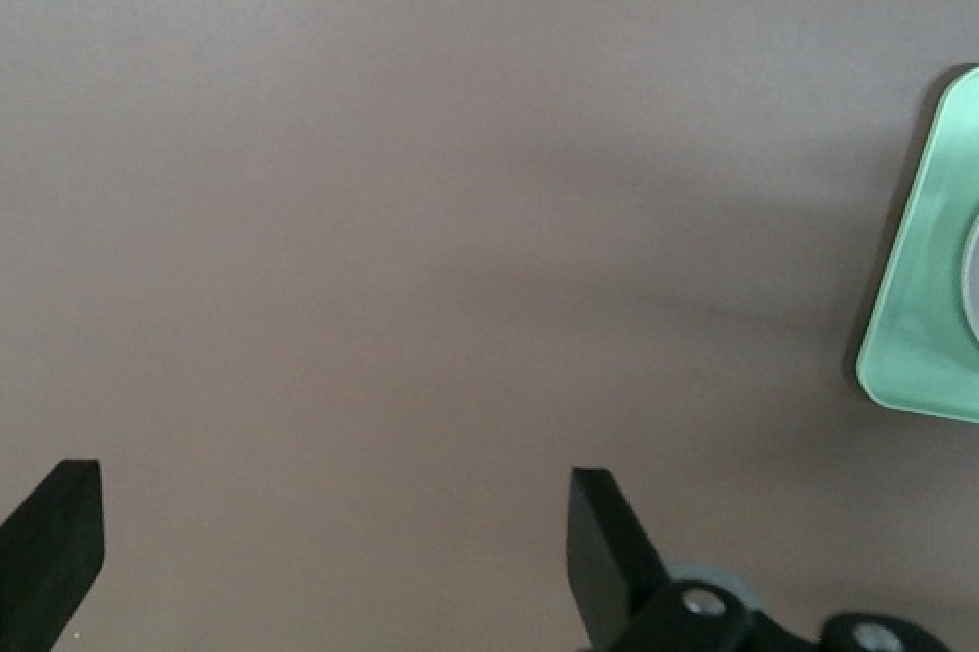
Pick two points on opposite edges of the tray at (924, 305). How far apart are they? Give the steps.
Actual span ~ 24.9 cm
Edge pixels: (945, 95), (945, 415)
Span in pixels = 415 - 95 = 320 px
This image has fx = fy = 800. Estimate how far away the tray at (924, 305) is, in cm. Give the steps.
Distance from the camera = focal length * actual span / span in pixels = 800 * 24.9 / 320 = 62.2 cm
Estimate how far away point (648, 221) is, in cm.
59.2
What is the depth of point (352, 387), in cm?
61.5
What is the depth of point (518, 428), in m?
0.62
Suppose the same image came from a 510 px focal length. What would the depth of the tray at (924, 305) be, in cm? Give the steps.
Distance from the camera = focal length * actual span / span in pixels = 510 * 24.9 / 320 = 39.7 cm
